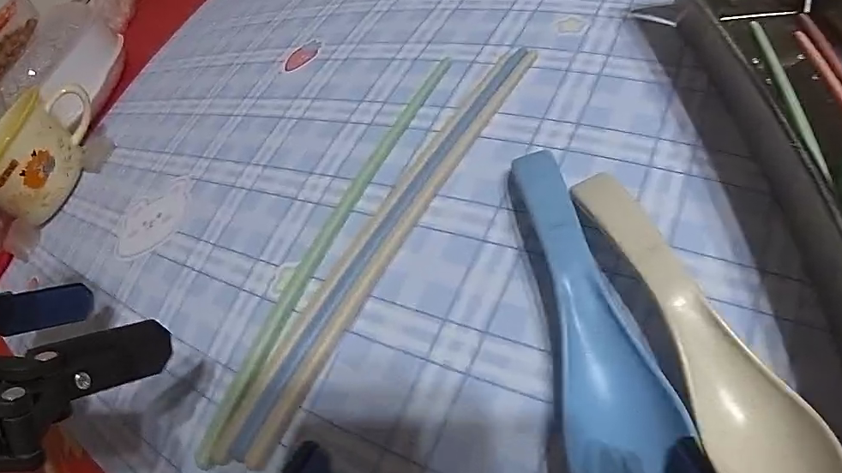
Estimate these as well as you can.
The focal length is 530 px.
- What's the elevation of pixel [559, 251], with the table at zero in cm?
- 2cm
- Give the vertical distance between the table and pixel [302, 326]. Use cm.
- 0cm
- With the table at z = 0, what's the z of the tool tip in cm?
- 3cm
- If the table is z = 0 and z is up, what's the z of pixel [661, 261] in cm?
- 2cm
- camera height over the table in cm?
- 16cm
